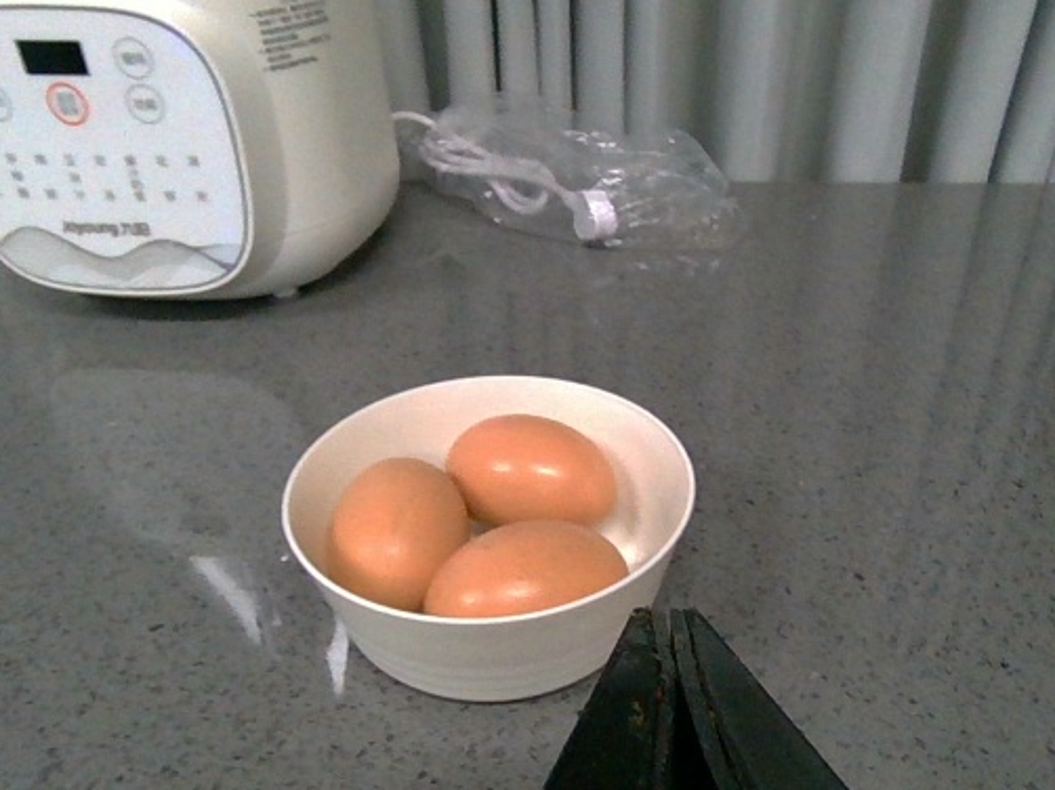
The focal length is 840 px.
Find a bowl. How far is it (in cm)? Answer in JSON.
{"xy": [530, 654], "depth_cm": 21.2}
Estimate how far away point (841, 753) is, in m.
0.221
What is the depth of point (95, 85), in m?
0.369
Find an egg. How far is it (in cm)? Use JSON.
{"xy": [526, 566], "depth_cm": 21.8}
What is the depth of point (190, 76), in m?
0.366
